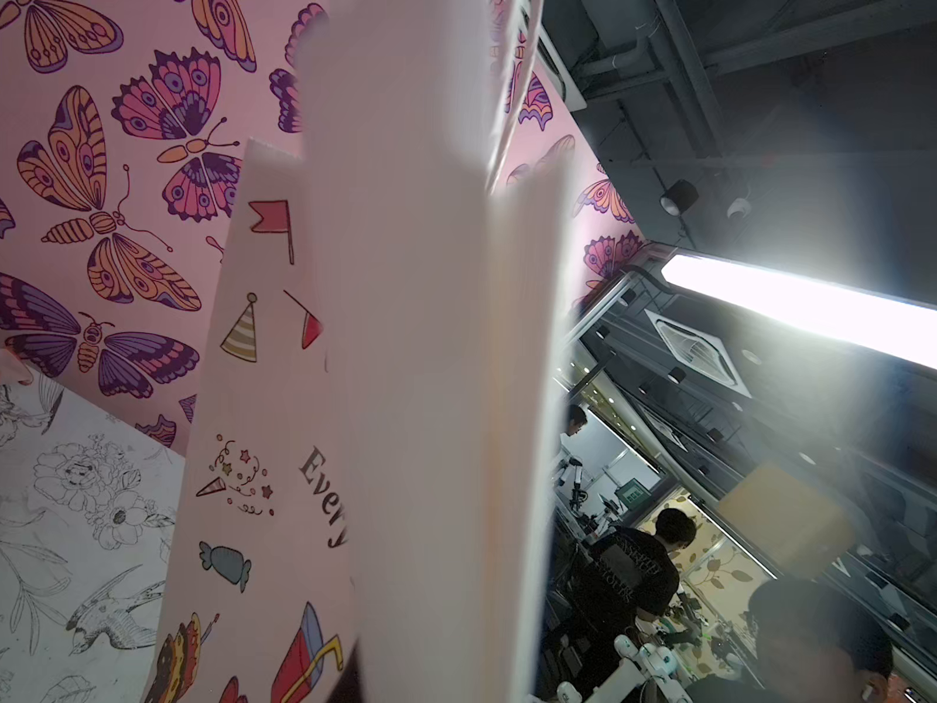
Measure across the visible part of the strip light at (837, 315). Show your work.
Real span ≈ 6.6 cm
Edges: (831, 337), (846, 287)
Span in the image = √((846 - 831)² + (337 - 287)²) = 52 px
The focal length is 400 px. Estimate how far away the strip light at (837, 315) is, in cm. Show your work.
Depth = focal length · real span / span in the image = 400 · 6.6 / 52 = 50.8 cm
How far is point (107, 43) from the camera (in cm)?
53.6
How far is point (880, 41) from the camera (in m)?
1.432
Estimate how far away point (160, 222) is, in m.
0.622
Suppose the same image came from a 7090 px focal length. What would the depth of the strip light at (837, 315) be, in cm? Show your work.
Depth = focal length · real span / span in the image = 7090 · 6.6 / 52 = 899.9 cm
